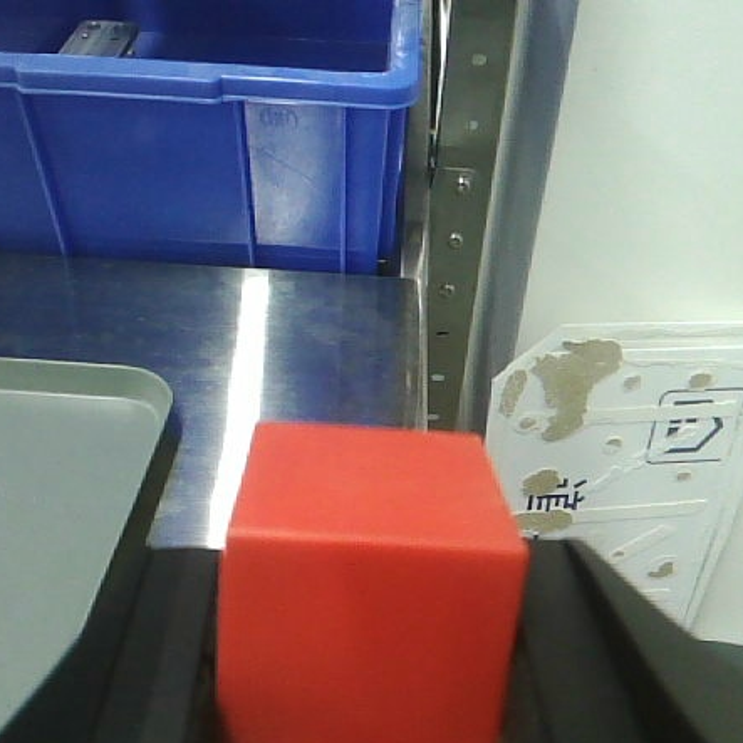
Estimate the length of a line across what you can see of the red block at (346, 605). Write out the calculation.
Real size ≈ 3.3 cm
Endpoints: (221, 598), (517, 616)
Size in the image = sqrt((517 - 221)^2 + (616 - 598)^2) = 297 px
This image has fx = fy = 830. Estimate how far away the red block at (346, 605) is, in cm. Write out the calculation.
Distance from the camera = focal length * real size / size in the image = 830 * 3.3 / 297 = 9.2 cm
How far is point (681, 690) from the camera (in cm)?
7.6
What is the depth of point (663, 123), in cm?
72.7
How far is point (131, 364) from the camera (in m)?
0.49
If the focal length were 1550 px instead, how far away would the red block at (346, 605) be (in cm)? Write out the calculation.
Distance from the camera = focal length * real size / size in the image = 1550 * 3.3 / 297 = 17.2 cm
